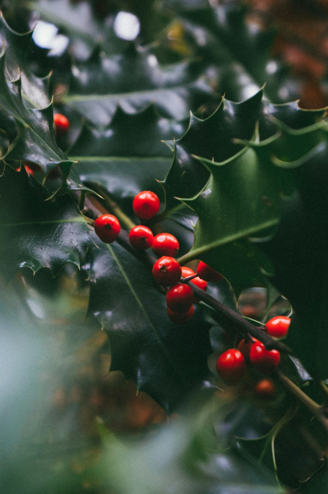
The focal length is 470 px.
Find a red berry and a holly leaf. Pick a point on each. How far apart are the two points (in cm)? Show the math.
Red berry: at (231, 366), depth ≈ 12.6 cm
Holly leaf: at (146, 328), depth ≈ 14.6 cm
Offset in the image plane ≈ 2.5 cm
Depth offset = 14.6 − 12.6 = 2.0 cm
Total distance = √(offset in the image plane² + depth offset²) = √(2.5² + 2.0²) = 3.2 cm
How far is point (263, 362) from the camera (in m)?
0.121
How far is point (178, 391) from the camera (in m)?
0.139
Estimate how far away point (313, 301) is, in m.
0.105
